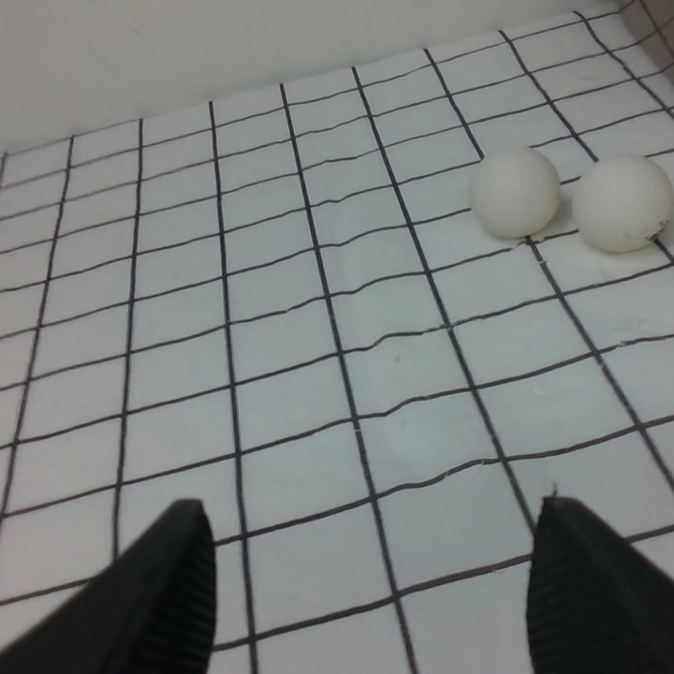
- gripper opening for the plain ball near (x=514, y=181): 3.9 cm
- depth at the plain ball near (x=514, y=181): 37.1 cm
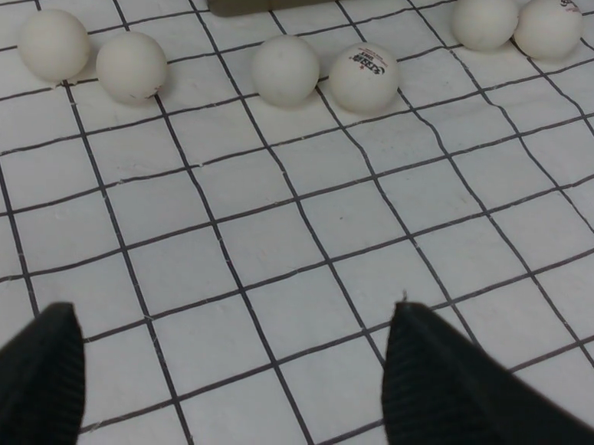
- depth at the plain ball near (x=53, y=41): 39.3 cm
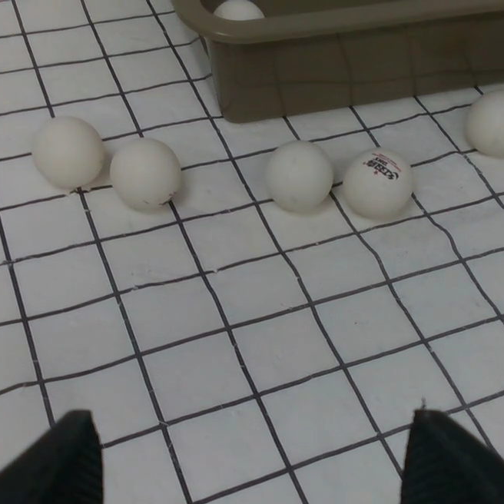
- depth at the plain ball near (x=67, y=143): 39.3 cm
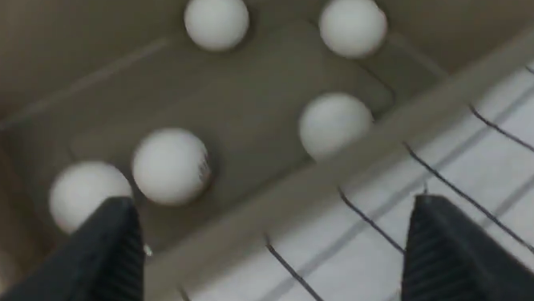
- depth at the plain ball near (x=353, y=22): 47.7 cm
